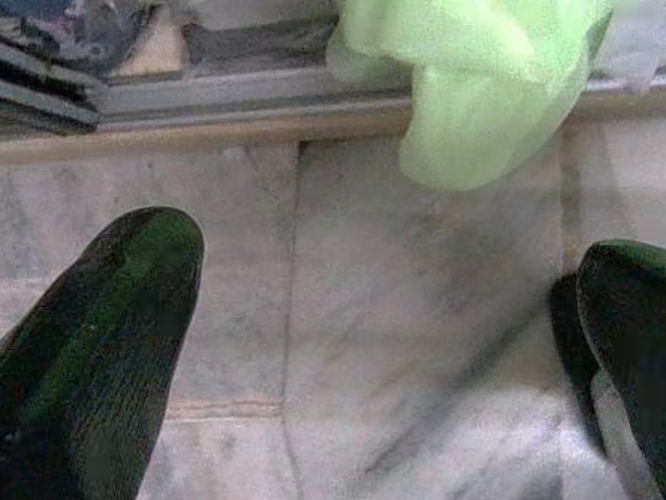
Between the surface at 92,436 and the surface at 280,217, the greater distance from the camera belongs to the surface at 280,217.
In the comparison between the surface at 535,174 and the surface at 476,104, the closer to the camera is the surface at 476,104.
Of the two, the surface at 99,122 and the surface at 192,267, the one nearest the camera is the surface at 192,267.
The distance from the surface at 99,122 to the surface at 535,174 is 45.8 cm.
The actual distance between the surface at 92,436 and the surface at 533,370 is close to 62.2 cm.
